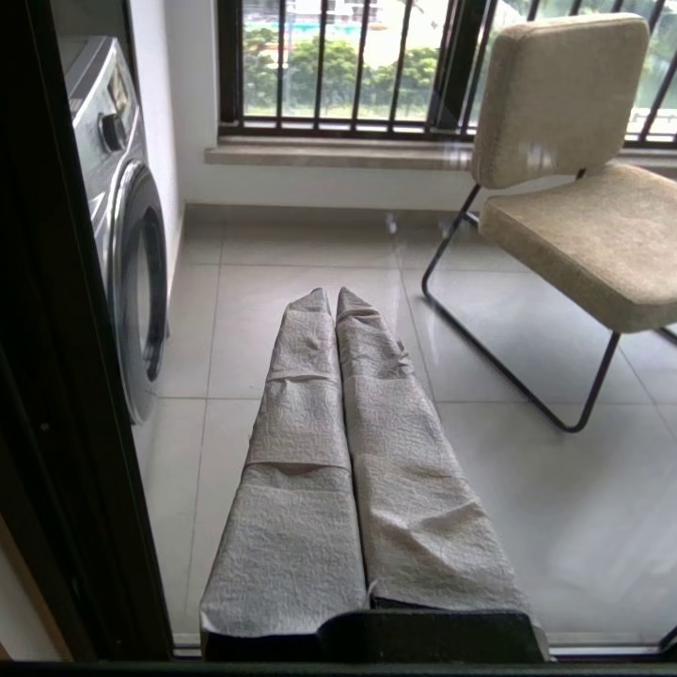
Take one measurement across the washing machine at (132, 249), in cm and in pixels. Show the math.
Actual size ≈ 61.2 cm
Edges: (91, 36), (157, 376)
Apparent size = √((157 − 91)² + (376 − 36)²) = 346 px
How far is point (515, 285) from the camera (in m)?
1.88
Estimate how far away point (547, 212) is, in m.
1.52
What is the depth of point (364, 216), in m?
2.10
